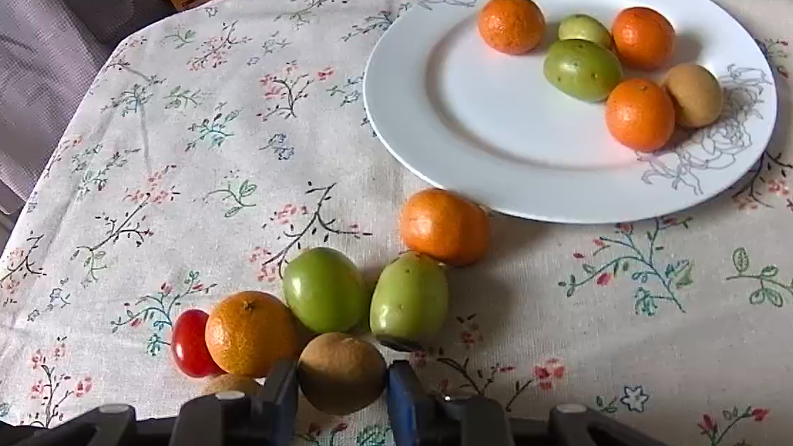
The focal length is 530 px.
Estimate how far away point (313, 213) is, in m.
0.24
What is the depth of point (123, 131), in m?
0.35
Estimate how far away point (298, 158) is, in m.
0.27
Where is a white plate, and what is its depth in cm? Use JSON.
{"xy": [474, 117], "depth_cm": 23.2}
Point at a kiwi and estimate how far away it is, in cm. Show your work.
Position in the image: (340, 367)
Edge pixels: (341, 333), (341, 415)
Size in the image = 415 − 333 = 82 px
Physical size ≈ 2.3 cm
Distance = focal length × physical size ÷ size in the image = 530 × 2.3 ÷ 82 = 14.9 cm
